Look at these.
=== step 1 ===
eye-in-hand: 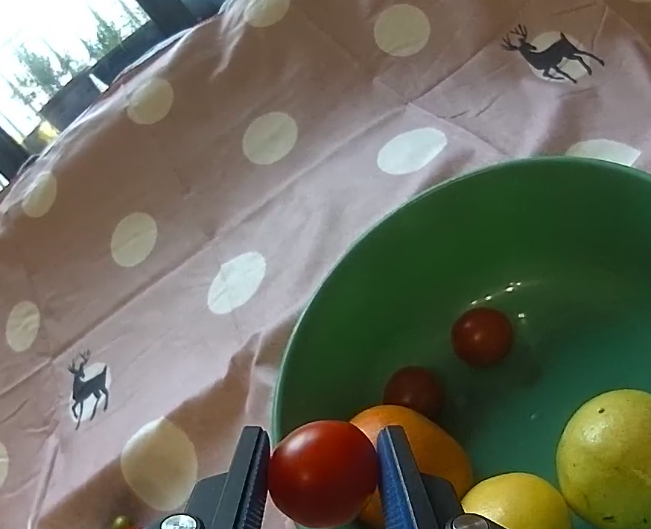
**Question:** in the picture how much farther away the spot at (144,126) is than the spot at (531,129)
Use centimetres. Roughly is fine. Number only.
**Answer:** 20

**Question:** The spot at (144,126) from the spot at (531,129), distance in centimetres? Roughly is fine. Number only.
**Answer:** 45

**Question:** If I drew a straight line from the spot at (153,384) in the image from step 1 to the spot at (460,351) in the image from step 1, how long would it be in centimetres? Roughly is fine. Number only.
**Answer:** 27

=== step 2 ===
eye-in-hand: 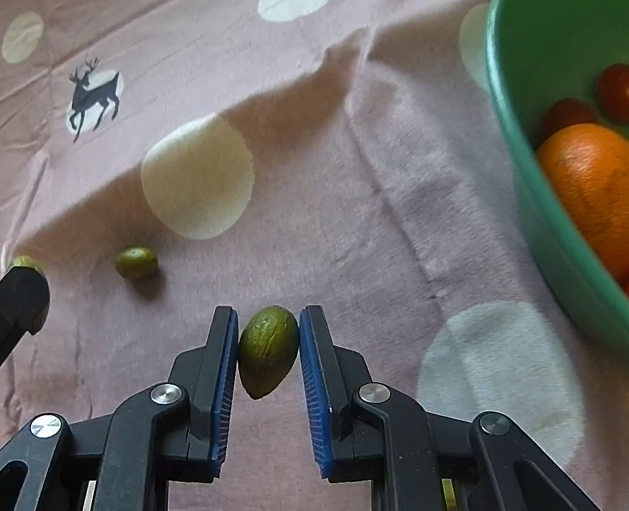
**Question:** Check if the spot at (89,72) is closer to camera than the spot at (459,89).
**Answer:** no

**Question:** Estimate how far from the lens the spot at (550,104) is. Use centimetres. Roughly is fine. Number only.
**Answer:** 15

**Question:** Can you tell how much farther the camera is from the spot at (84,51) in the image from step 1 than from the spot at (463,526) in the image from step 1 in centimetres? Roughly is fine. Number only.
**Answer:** 99

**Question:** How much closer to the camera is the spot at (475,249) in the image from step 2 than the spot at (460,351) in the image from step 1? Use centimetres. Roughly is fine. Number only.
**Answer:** 9

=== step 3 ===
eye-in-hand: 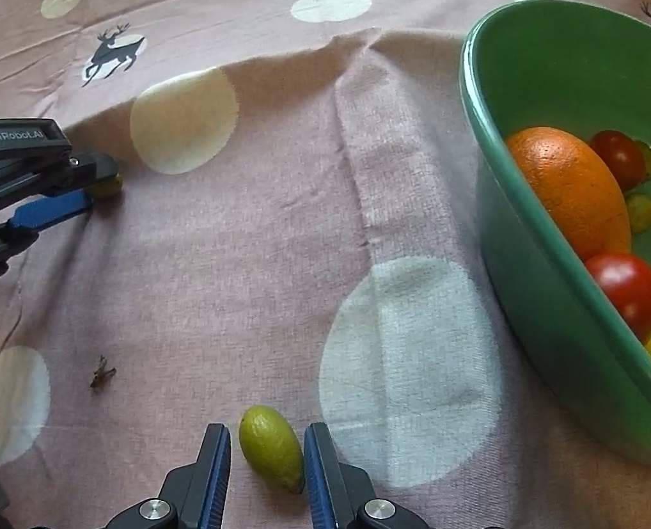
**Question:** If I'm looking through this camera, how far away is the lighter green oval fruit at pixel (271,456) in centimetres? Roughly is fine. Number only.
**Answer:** 10

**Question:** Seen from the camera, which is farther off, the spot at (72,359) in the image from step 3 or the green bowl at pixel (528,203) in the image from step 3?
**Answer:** spot at (72,359) in the image from step 3

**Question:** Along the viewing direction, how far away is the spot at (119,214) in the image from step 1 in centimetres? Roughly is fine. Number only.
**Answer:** 52

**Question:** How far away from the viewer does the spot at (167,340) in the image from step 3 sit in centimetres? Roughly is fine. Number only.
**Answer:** 15

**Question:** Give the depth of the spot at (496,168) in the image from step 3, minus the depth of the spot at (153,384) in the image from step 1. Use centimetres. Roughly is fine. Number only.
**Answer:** -28

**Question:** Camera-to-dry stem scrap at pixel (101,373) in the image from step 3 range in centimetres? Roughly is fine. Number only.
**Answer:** 15

